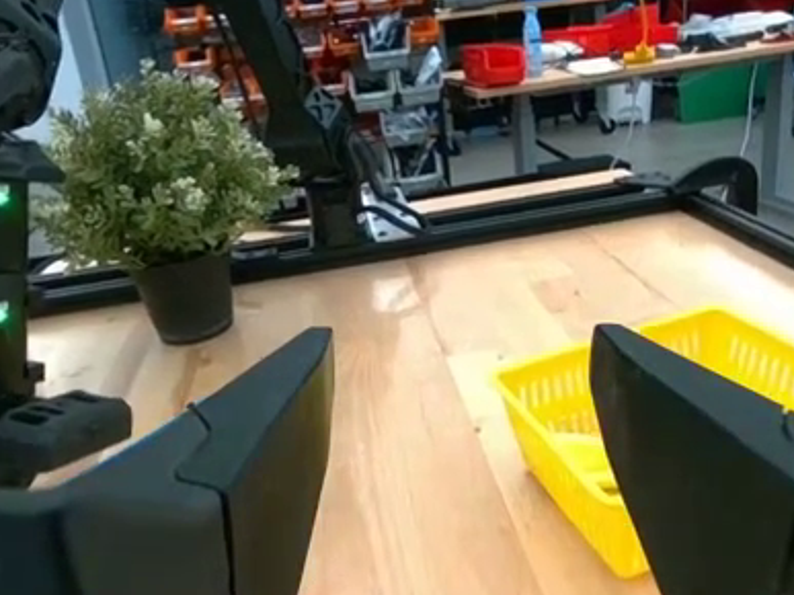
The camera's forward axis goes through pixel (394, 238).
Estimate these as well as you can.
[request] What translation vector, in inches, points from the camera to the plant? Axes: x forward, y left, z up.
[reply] (18.4, 6.1, 1.6)
